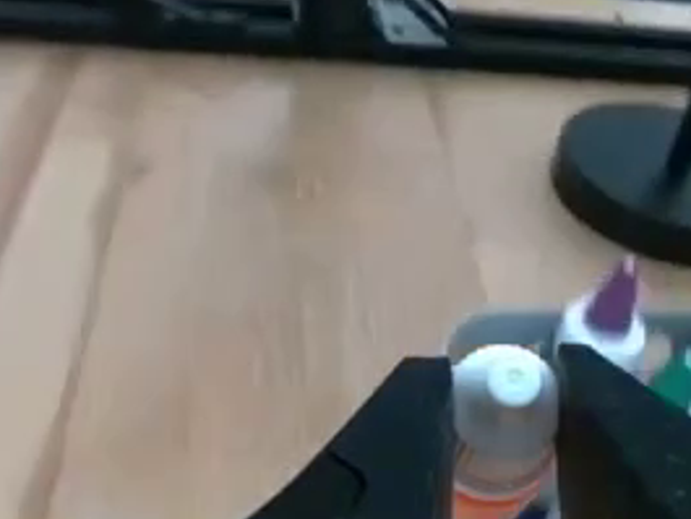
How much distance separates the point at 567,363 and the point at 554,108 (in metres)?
0.52

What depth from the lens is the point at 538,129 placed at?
565mm

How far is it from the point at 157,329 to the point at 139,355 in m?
0.02

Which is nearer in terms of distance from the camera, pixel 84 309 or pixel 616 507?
pixel 616 507

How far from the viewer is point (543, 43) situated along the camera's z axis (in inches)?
25.17

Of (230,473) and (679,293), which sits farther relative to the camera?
(679,293)

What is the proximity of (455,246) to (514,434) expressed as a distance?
1.181 feet

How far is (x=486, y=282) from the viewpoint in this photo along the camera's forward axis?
17.02 inches

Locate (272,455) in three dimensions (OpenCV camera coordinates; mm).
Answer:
(-28, 77, 337)

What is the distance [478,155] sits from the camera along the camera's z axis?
529mm

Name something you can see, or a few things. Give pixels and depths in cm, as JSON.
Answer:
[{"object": "orange bottle", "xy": [499, 444], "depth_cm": 9.8}]

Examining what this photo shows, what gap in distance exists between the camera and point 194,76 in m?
0.57

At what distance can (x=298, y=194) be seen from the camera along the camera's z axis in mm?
478

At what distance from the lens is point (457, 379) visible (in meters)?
0.10

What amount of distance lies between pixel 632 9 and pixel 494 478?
72.1 cm

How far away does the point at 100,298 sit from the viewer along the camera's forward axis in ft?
1.31

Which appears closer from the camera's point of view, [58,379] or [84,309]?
[58,379]

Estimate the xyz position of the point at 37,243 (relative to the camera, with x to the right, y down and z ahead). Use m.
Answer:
(-0.149, -0.008, 0.426)
